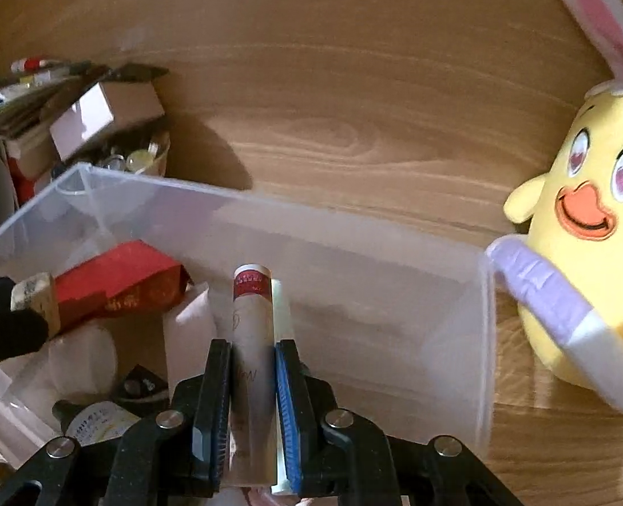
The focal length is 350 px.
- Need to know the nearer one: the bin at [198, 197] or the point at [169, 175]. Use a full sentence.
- Of the point at [169, 175] and the bin at [198, 197], the one nearer the lens is the bin at [198, 197].
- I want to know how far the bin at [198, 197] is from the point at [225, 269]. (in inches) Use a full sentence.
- The point at [225, 269] lies at a distance from the bin at [198, 197] of about 2.1 in.
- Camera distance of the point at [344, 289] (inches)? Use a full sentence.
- From where the picture was taken, the point at [344, 289] is about 7.7 in away.
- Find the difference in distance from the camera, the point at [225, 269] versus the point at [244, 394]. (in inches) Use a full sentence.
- How much farther the point at [225, 269] is than the point at [244, 394] from the camera: 4.4 in.
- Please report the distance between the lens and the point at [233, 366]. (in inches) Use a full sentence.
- As far as I can tell, the point at [233, 366] is 4.4 in from the camera.
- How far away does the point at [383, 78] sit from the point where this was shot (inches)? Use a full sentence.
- The point at [383, 78] appears at a camera distance of 8.9 in.
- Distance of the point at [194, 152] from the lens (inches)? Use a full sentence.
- The camera depth at the point at [194, 152] is 11.8 in.
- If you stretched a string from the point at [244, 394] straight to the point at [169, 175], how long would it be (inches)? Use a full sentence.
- The actual distance between the point at [244, 394] and the point at [169, 175] is close to 10.8 in.
